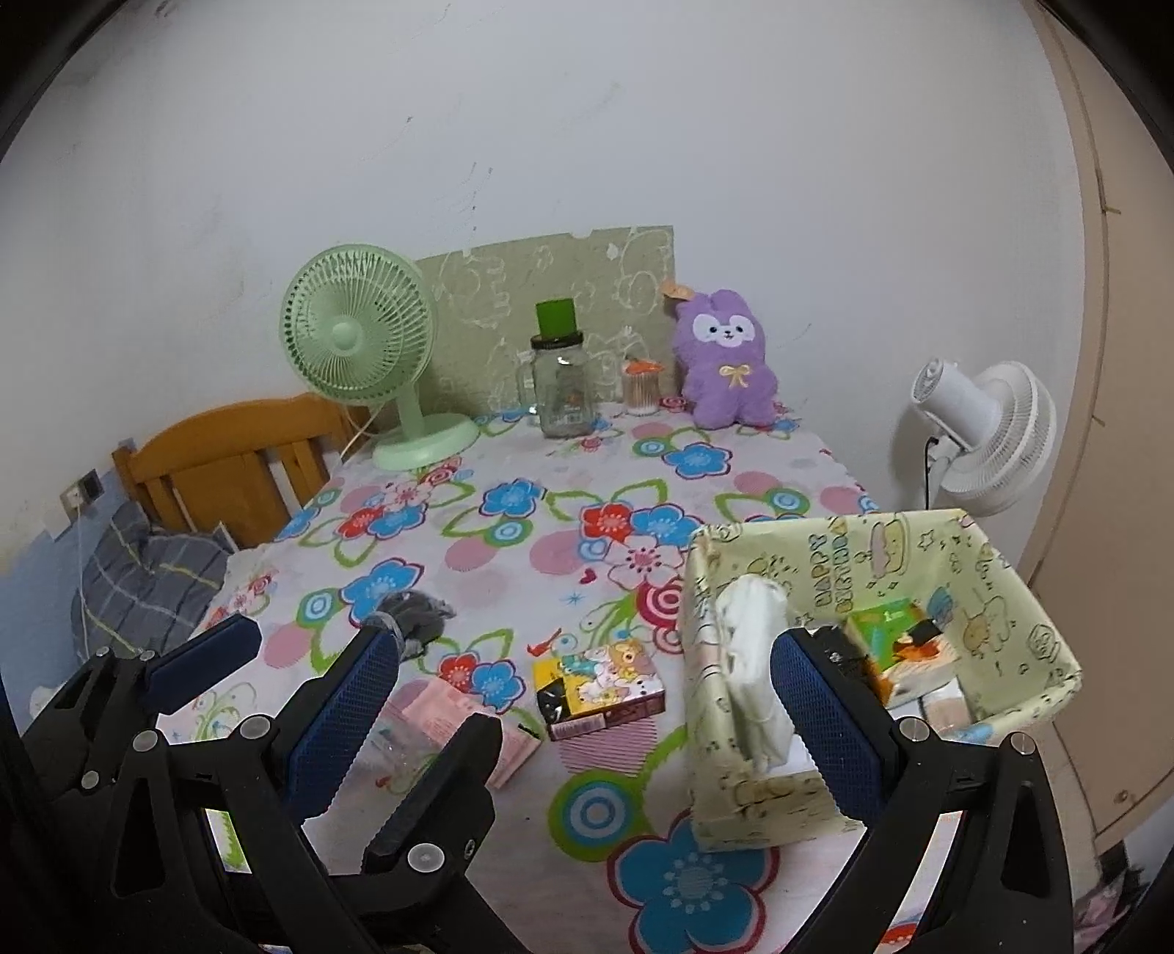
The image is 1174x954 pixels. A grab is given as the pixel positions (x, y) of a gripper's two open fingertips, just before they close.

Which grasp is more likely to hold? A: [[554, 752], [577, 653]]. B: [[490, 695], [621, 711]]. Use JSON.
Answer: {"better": "A", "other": "finger_hits_object"}

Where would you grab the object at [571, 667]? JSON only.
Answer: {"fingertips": [[543, 655], [566, 762]]}

